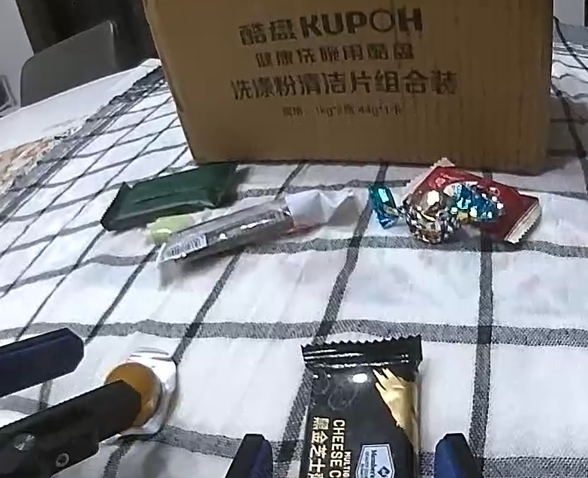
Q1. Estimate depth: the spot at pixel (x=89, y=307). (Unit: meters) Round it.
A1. The spot at pixel (x=89, y=307) has a depth from the camera of 0.23 m.

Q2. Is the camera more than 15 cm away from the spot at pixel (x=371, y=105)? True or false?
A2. True.

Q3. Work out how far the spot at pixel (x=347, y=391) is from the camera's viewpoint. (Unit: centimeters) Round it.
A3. The distance between the lens and the spot at pixel (x=347, y=391) is 14 cm.

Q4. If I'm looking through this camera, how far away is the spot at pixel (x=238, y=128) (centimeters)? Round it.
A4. Relative to the camera, the spot at pixel (x=238, y=128) sits at a depth of 30 cm.

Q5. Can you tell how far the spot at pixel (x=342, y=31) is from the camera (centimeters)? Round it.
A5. The range from the camera to the spot at pixel (x=342, y=31) is 23 cm.

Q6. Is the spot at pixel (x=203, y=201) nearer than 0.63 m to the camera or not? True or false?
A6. True.

